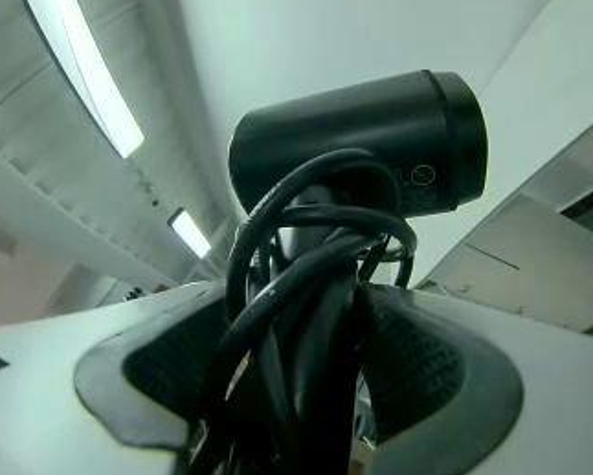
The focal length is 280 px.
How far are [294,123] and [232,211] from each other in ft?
12.592

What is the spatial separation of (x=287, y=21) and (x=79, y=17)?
87.8 cm

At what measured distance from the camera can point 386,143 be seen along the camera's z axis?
0.115 m

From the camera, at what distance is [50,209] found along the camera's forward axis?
52.60 inches

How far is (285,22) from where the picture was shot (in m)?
0.889

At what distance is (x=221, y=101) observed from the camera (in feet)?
5.332

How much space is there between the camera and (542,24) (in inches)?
16.62

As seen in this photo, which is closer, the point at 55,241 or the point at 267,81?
the point at 267,81

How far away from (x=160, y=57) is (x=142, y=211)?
1.483 meters

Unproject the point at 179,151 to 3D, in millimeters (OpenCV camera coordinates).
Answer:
(-1143, -783, 2448)

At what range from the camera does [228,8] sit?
3.057 feet

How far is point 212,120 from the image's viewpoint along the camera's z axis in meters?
1.894

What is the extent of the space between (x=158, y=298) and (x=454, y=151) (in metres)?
0.137

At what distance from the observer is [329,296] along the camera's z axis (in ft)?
0.361

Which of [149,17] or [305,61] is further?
[149,17]

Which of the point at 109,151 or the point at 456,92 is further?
the point at 109,151

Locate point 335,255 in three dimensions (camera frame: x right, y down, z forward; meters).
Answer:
(0.015, 0.007, 0.107)

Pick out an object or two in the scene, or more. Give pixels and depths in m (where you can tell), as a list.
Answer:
- hair dryer (364, 140): 0.115 m
- looped cord (296, 347)
